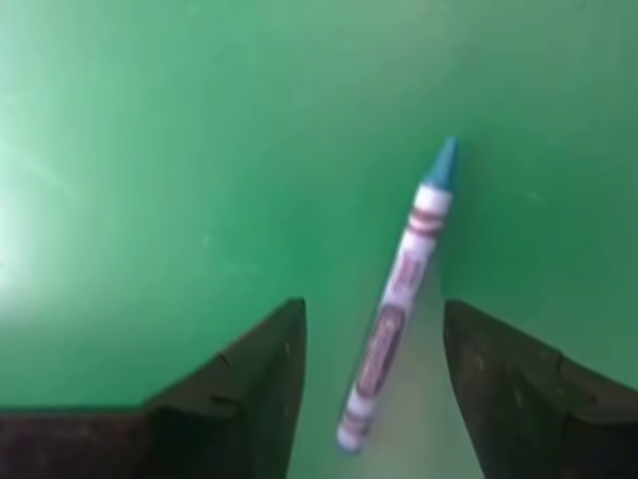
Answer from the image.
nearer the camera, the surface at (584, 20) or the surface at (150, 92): the surface at (584, 20)
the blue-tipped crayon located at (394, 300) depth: 11.0 cm
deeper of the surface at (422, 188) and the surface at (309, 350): the surface at (309, 350)
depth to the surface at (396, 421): 12.8 cm
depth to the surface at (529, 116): 10.1 cm
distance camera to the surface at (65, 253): 13.2 cm
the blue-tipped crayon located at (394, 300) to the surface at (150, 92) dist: 8.3 cm
